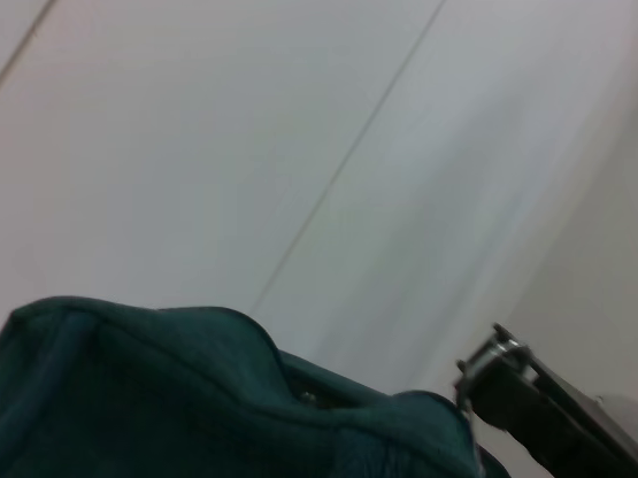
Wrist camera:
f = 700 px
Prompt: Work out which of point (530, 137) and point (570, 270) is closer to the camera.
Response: point (530, 137)

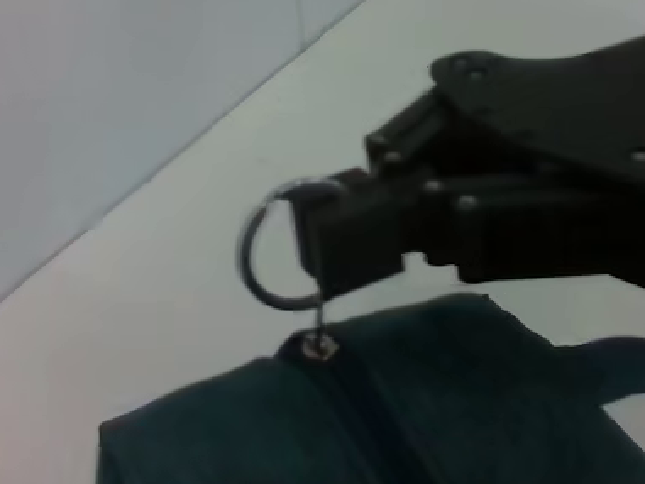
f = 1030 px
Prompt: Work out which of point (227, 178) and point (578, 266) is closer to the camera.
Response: point (578, 266)

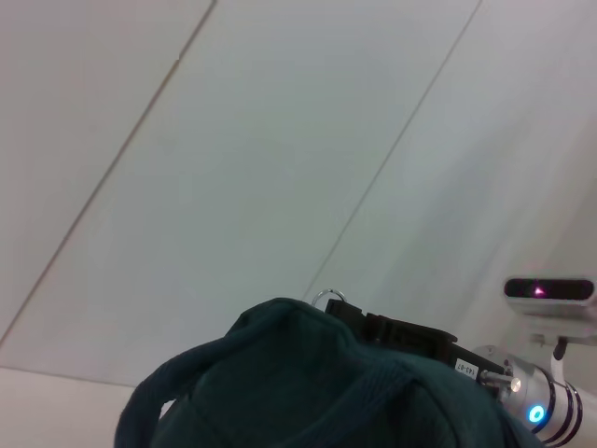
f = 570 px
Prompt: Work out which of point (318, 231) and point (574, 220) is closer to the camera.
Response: point (318, 231)

